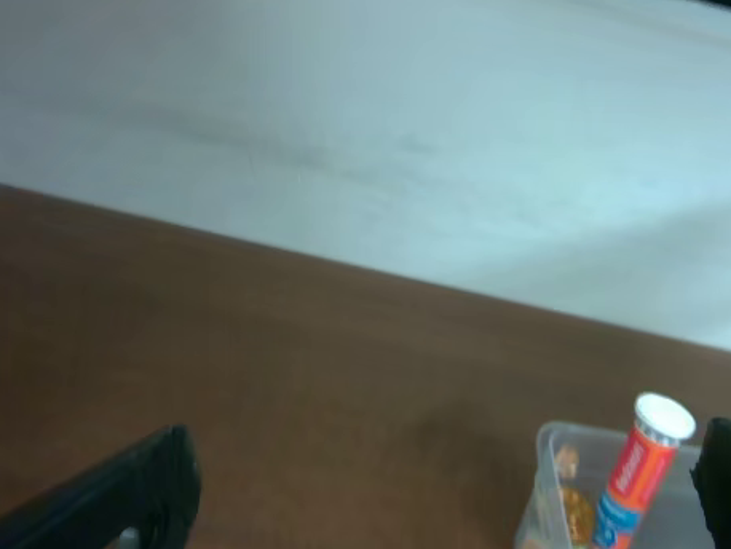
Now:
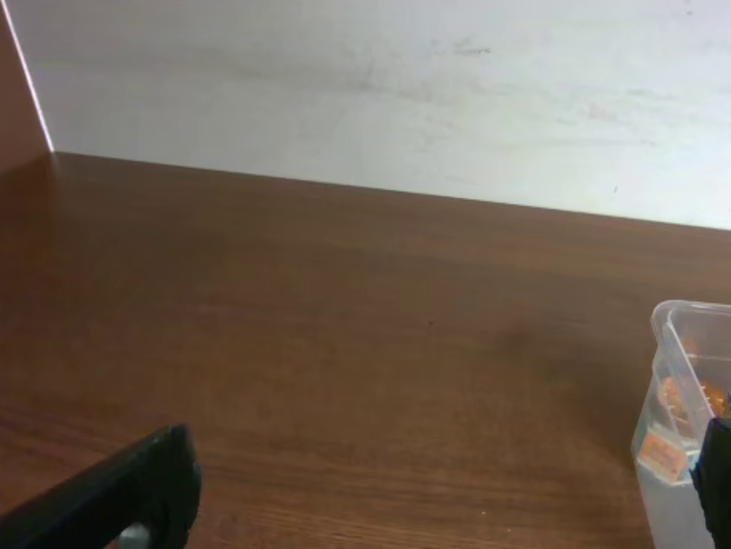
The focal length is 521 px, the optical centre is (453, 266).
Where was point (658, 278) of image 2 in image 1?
[561, 373]
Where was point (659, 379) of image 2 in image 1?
[539, 491]
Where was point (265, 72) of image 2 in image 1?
[219, 137]
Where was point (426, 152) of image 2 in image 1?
[366, 229]
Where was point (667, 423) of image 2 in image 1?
[540, 529]
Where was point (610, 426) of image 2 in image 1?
[499, 522]
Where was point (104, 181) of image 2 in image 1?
[36, 220]
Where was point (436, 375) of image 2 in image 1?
[349, 462]
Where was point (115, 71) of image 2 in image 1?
[65, 113]
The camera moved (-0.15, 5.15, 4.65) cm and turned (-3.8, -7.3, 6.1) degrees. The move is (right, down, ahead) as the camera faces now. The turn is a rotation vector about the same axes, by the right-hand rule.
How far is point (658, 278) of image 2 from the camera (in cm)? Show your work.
Same point in image 1: (561, 373)
Lens distortion: small
Corrected for the turn = (561, 373) rotated by (3.8, 7.3, -6.1) degrees = (640, 325)
Disparity in y = 325 − 278 = 47 px
Pixels from centre = 325 − 266 = 59 px
Depth = (focal length × move down − pixels from centre × move ahead) / disparity = (521 × 5.15 − 59 × 4.65) / 47 = (2683.15 − 274.35) / 47 = 2408.8 / 47 = 51.3 cm
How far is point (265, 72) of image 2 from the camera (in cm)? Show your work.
Same point in image 1: (219, 137)
Lens distortion: small
Corrected for the turn = (219, 137) rotated by (3.8, 7.3, -6.1) degrees = (278, 129)
Disparity in y = 129 − 72 = 57 px
Pixels from centre = 129 − 266 = -137 px
Depth = (focal length × move down − pixels from centre × move ahead) / disparity = (521 × 5.15 − (-137) × 4.65) / 57 = (2683.15 − (-637.05)) / 57 = 3320.2 / 57 = 58.2 cm
